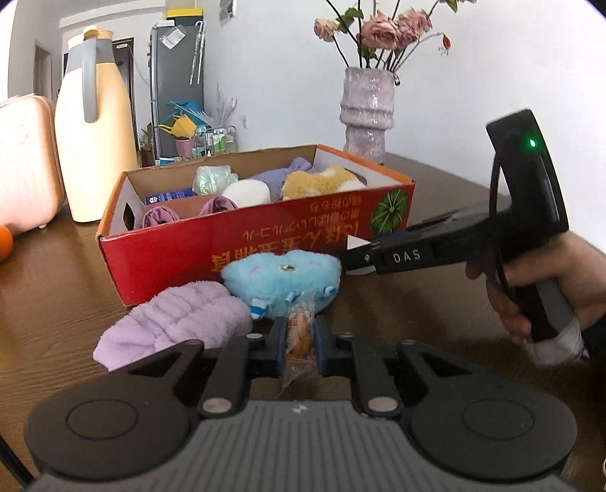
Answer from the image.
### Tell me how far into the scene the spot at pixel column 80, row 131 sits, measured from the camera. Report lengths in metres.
0.287 metres from the camera.

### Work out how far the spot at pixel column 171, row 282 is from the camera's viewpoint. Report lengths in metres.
Close to 0.220 metres.

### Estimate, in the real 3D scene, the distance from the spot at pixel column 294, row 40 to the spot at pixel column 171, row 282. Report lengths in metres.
~1.384 metres

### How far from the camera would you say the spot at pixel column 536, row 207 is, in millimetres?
I'd say 108 millimetres.

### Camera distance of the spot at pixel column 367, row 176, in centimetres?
Roughly 38.0 centimetres from the viewpoint.

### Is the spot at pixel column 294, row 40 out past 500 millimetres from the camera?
Yes.

